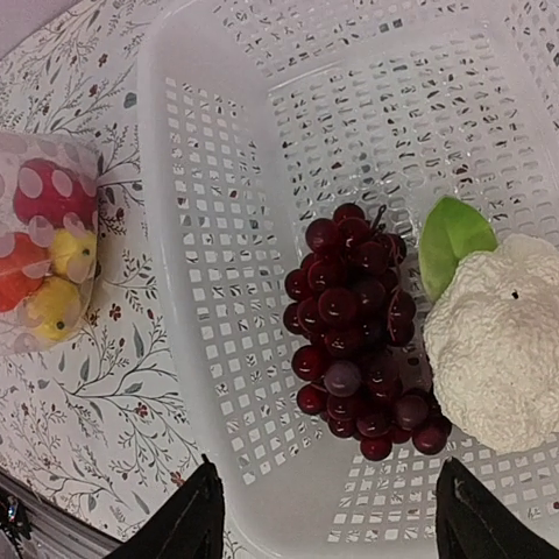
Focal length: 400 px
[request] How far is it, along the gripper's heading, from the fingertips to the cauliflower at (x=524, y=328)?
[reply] 7.3 cm.
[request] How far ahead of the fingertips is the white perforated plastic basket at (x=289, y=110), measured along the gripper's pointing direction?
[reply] 25.2 cm.
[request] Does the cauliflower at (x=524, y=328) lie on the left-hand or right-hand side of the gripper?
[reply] Right.
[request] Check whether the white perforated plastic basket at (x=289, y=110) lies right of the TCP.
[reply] No.
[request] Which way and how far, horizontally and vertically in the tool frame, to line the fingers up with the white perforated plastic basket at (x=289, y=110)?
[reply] Left: 2.6 cm, up: 8.2 cm.
